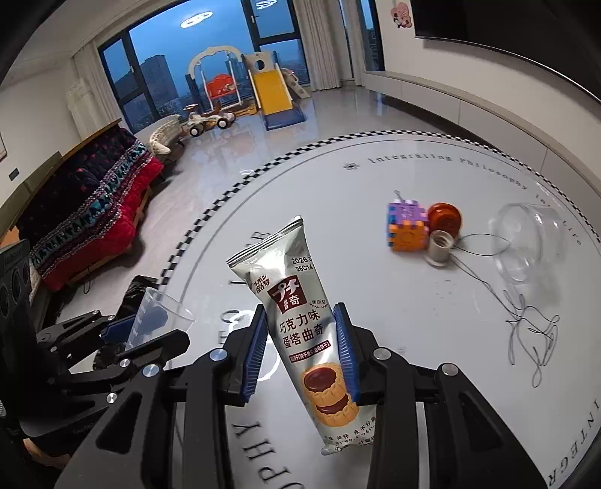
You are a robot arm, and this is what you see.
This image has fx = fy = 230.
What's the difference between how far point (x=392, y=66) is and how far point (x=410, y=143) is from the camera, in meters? 1.27 meters
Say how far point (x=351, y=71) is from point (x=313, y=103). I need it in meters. 1.36 meters
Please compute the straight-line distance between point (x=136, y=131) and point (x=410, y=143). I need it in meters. 4.07 meters
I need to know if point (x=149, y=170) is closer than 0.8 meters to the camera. nope
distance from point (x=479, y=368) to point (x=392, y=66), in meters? 2.68 meters
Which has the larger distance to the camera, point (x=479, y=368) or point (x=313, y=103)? point (x=313, y=103)
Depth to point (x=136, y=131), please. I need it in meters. 2.62 meters
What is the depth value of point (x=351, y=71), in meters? 2.75 meters
